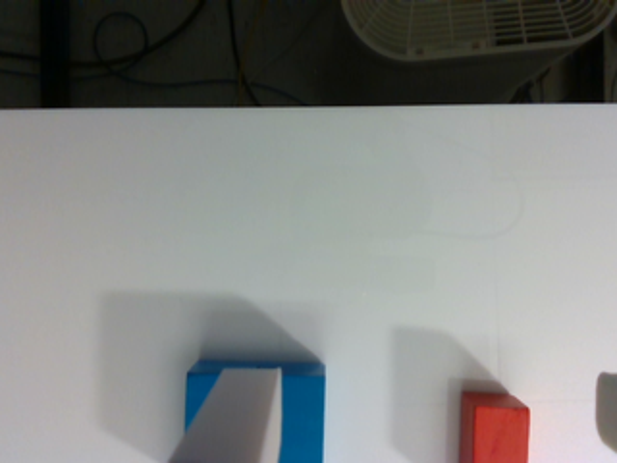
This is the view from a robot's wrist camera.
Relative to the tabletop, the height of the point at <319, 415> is 0.030 metres.
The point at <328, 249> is 0.000 metres above the tabletop.
